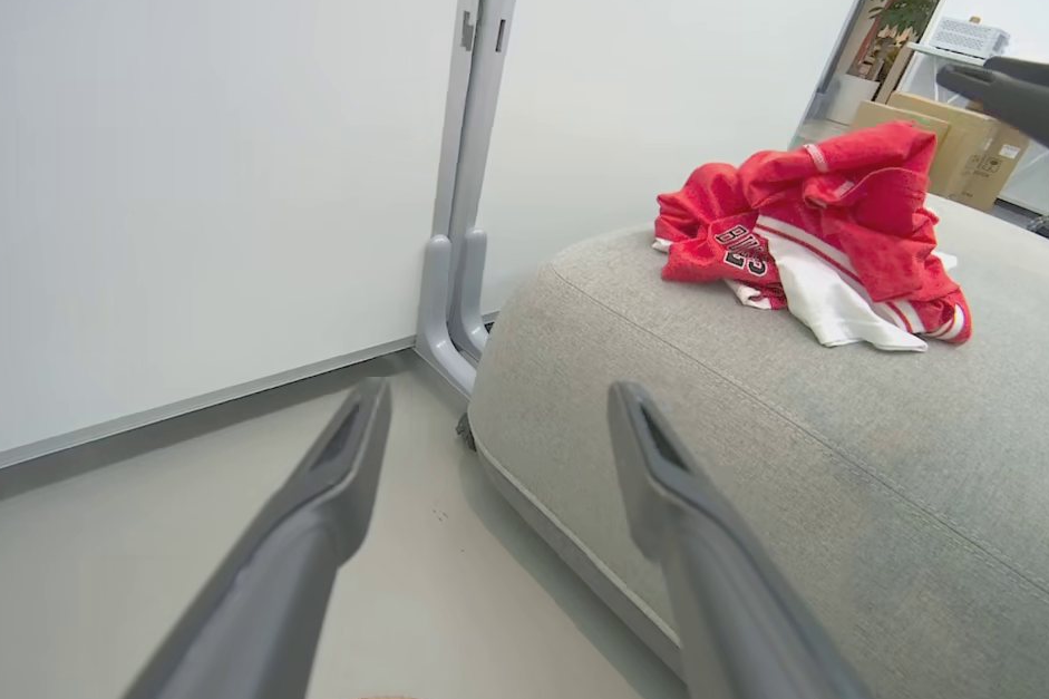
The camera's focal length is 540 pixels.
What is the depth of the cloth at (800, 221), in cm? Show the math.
True span ≈ 15.3 cm
Endpoints: (786, 151), (826, 344)
Span in the image = √((826 − 786)² + (344 − 151)²) = 197 px
Depth = focal length × true span / span in the image = 540 × 15.3 / 197 = 41.9 cm
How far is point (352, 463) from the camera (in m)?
0.08
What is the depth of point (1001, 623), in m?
0.30
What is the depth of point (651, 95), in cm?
87.3
